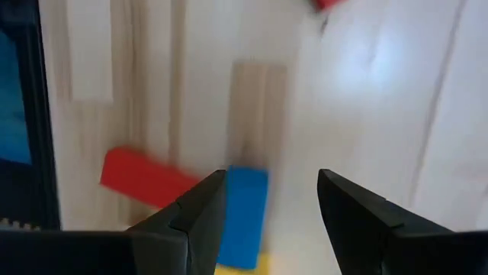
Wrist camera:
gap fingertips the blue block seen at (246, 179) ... 2 inches
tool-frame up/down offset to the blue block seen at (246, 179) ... down by 1 inch
